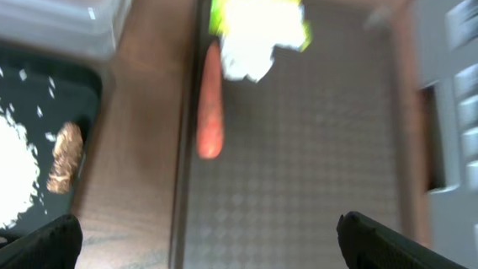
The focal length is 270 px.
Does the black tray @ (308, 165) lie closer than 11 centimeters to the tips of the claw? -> No.
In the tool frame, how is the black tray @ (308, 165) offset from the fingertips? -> Right by 12.0 centimeters / down by 11.4 centimeters / forward by 21.2 centimeters.
